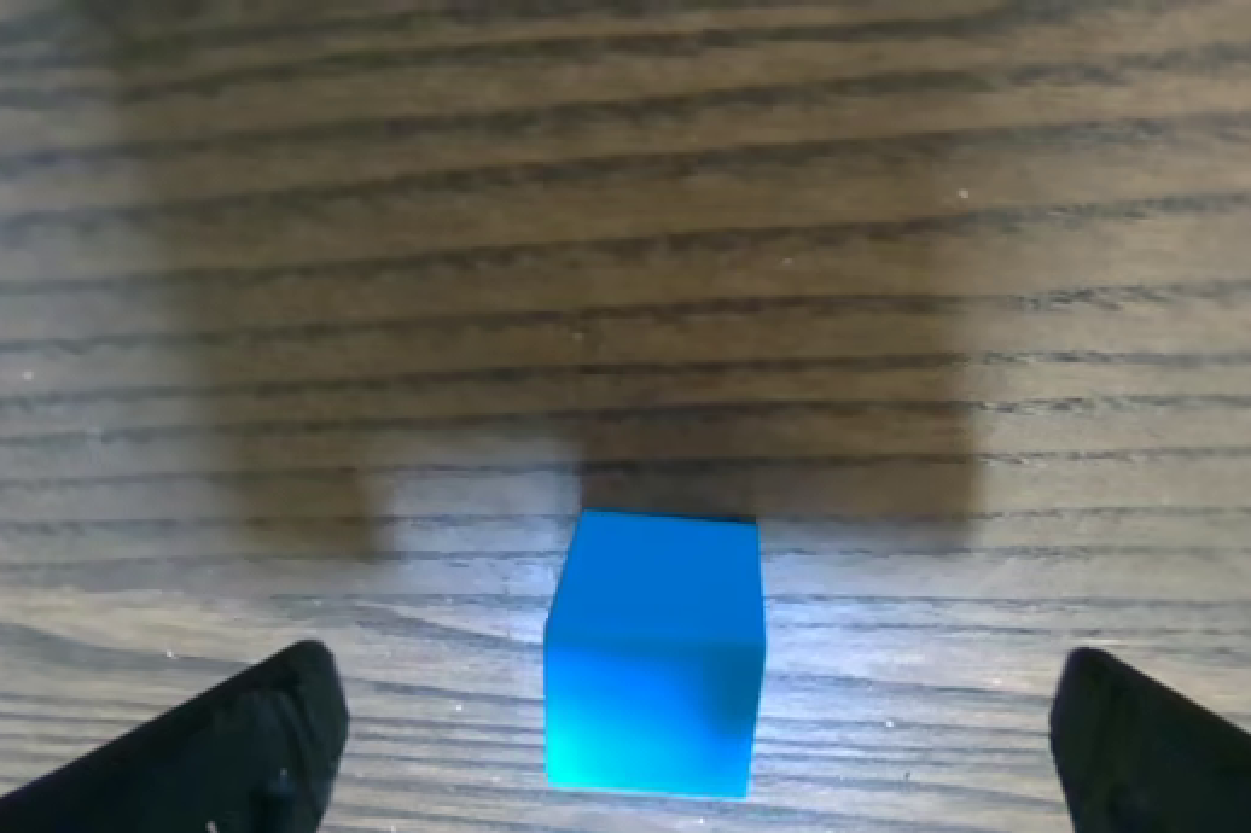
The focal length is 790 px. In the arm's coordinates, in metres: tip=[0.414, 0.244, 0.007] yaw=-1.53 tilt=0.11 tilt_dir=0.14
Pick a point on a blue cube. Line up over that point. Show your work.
Blue cube: pixel (653, 653)
Going straight down, the gripper lands at: (701, 685)
Offset right in the image ≈ -0.006 m
Offset up in the image ≈ 0.008 m
Image right, in the arm's axes = (cos(yaw), sin(yaw)) = (cos(-1.53), sin(-1.53)) = (0.041, -0.999)
Image up, in the arm's axes = (-sin(yaw), cos(yaw)) = (0.999, 0.041)
Move = offset right · image right + offset up · image up = -0.006 · (0.041, -0.999) + 0.008 · (0.999, 0.041) = (0.008, 0.006) m
New position = tip + move = (0.414, 0.244) + (0.008, 0.006) = (0.422, 0.250) m
Distance to move = √(0.008² + 0.006²) = 0.010 m
Already lined up (within 0.02 m)? 0.010 < 0.02, so yes
